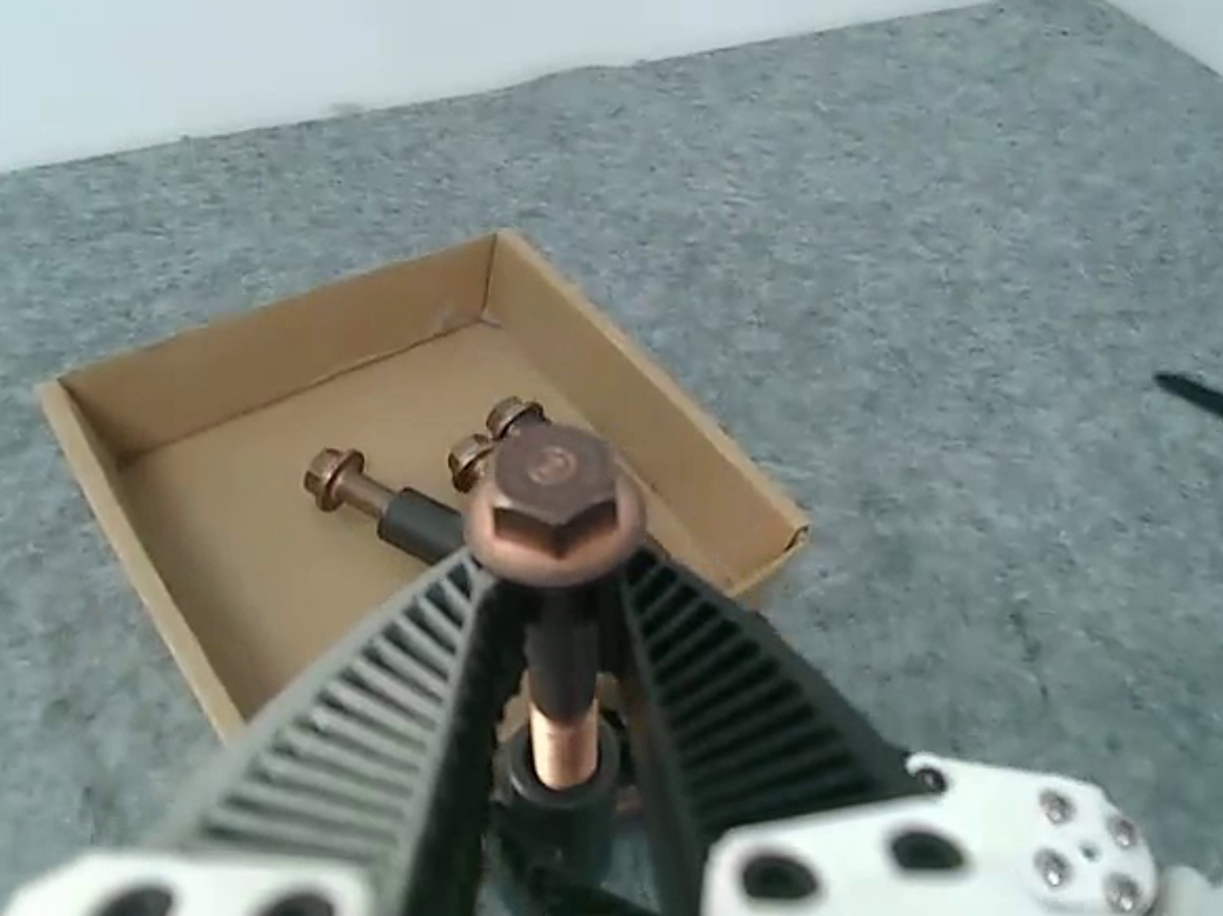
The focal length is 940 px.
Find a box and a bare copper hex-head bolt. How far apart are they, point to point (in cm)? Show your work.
Box: at (190, 434), depth ≈ 32.7 cm
Bare copper hex-head bolt: at (554, 519), depth ≈ 10.3 cm
Gap across the image ≈ 14.6 cm
Depth gap = 32.7 - 10.3 = 22.4 cm
Straight-line distance = sqrt(gap across the image^2 + depth gap^2) = sqrt(14.6^2 + 22.4^2) = 26.7 cm
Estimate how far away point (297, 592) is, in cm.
29.4
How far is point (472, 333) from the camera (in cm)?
37.5
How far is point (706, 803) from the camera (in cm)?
8.3
